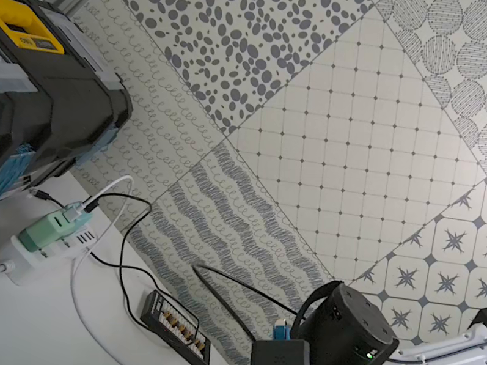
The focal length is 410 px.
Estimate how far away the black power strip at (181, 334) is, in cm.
64.8
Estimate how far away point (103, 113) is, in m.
0.550
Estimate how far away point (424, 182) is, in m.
0.739
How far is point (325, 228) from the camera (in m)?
0.757
